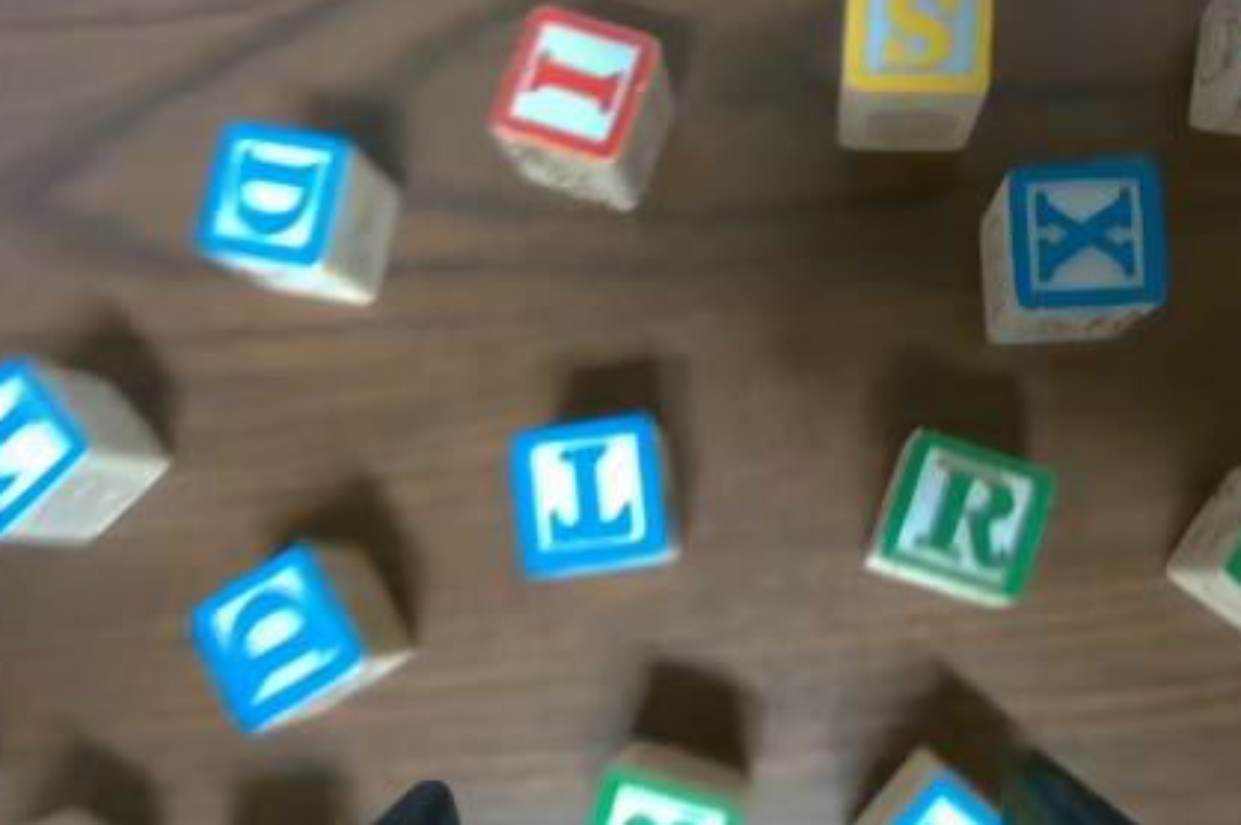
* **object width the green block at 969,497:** 31 mm
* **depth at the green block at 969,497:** 195 mm
